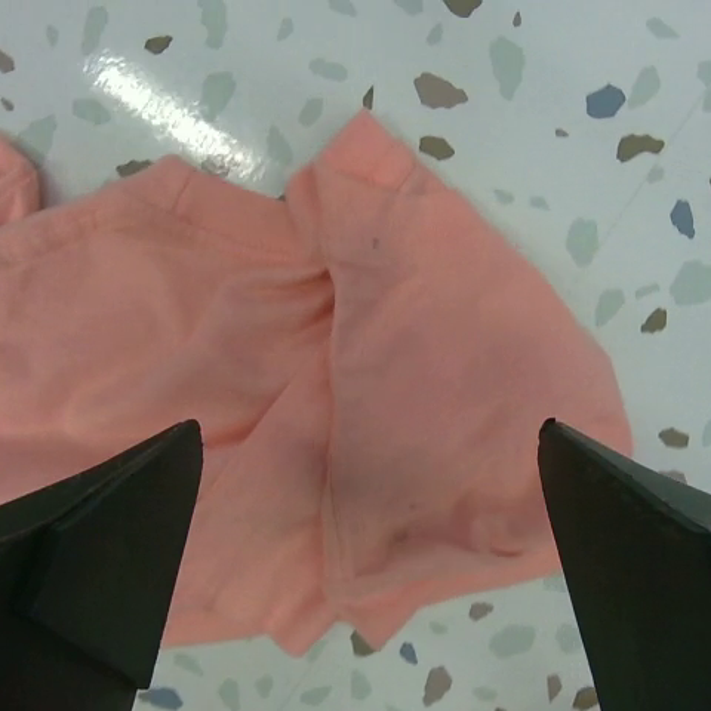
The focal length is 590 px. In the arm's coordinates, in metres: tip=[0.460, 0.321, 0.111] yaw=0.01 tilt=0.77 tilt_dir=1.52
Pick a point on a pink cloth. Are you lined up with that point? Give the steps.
Pink cloth: at (369, 359)
Where the gripper would land if it went straight down: (360, 397)
Gap right in the picture: about 0.003 m
Gap up in the picture: about 0.014 m
Picture right, in the arm's axes = (cos(yaw), sin(yaw)) = (cos(0.01), sin(0.01)) = (1.000, 0.010)
Picture up, in the arm's axes = (-sin(yaw), cos(yaw)) = (-0.010, 1.000)
Move = gap right * picture right + gap up * picture up = 0.003 * (1.000, 0.010) + 0.014 * (-0.010, 1.000) = (0.003, 0.014) m
Target = tip + move = (0.460, 0.321) + (0.003, 0.014) = (0.463, 0.335) m
Length of the move = sqrt(0.003^2 + 0.014^2) = 0.014 m
Lined up (within 0.02 m)? 0.014 < 0.02, so yes
